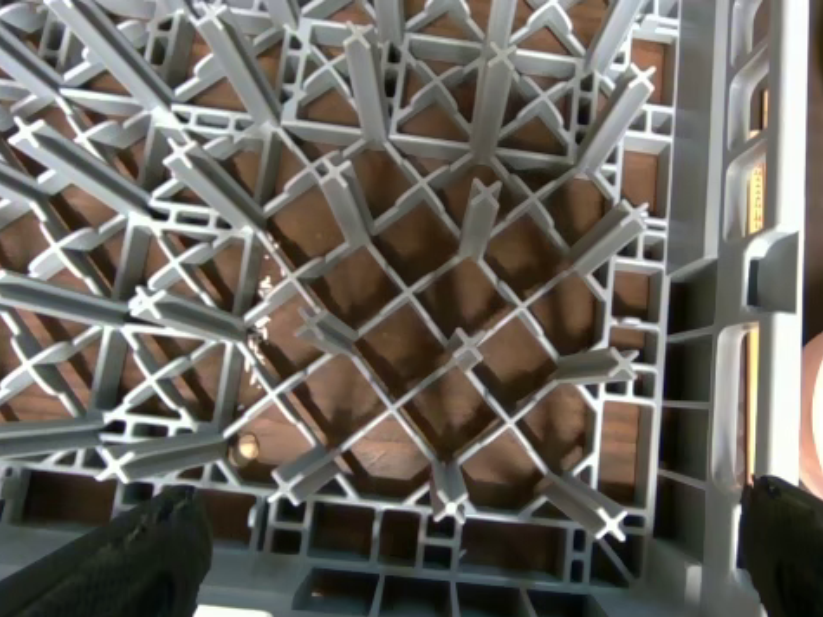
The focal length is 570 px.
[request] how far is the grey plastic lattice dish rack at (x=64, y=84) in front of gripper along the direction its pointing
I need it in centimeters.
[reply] 21.8 cm along the approach axis.
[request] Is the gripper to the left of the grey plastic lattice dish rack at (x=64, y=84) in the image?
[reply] nope
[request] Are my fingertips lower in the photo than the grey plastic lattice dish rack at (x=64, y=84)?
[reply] Yep.
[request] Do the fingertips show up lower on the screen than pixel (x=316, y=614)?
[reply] Nope.
